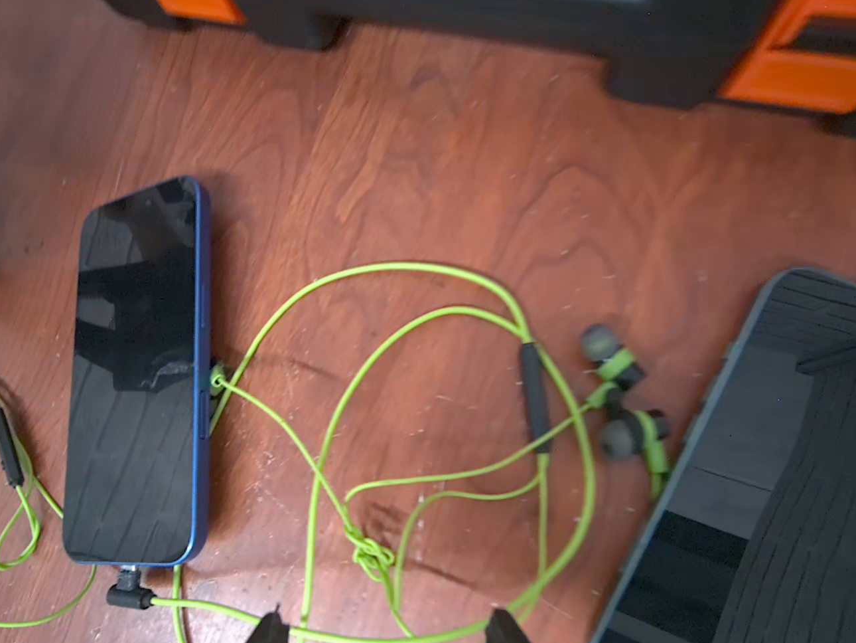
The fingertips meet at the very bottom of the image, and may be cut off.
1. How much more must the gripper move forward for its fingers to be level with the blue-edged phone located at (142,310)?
Still 4.4 inches.
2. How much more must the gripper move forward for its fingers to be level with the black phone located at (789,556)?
Still 1.5 inches.
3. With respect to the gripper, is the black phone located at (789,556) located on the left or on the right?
From what I can see, right.
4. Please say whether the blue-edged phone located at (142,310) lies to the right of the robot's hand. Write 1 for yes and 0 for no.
0
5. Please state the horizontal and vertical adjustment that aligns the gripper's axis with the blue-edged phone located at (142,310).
The gripper should go 4.0 inches to the left and 1.2 inches up.
